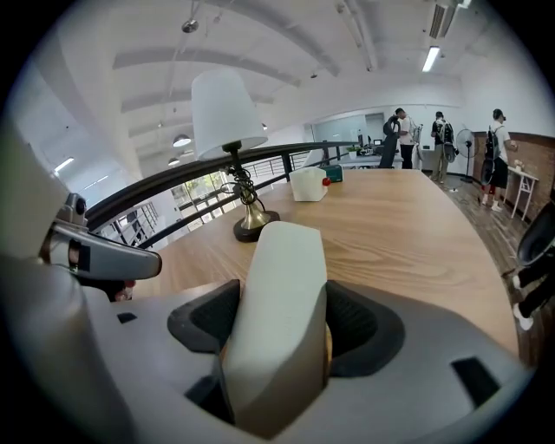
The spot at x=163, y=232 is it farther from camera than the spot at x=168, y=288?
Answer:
yes
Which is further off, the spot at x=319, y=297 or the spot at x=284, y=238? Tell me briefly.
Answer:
The farther one is the spot at x=284, y=238.
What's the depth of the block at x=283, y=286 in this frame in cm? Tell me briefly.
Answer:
8.3 cm.
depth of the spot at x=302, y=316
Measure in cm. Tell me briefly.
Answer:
Estimated at 7.2 cm.
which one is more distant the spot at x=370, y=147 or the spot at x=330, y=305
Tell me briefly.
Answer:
The spot at x=370, y=147 is further.
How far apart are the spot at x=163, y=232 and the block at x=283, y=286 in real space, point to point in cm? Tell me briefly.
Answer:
Looks like 63.8 cm.
